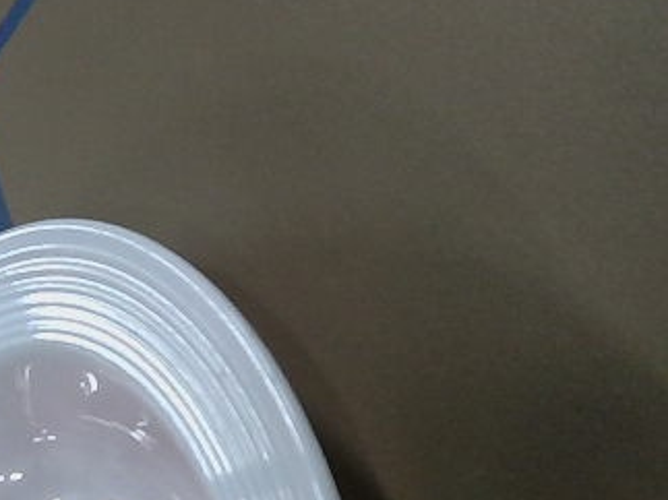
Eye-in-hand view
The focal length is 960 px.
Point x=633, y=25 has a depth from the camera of 180 millimeters.
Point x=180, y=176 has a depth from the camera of 251 millimeters.
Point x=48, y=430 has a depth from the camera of 228 millimeters.
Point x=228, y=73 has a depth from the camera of 248 millimeters.
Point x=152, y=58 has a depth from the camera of 270 millimeters.
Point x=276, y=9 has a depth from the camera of 242 millimeters.
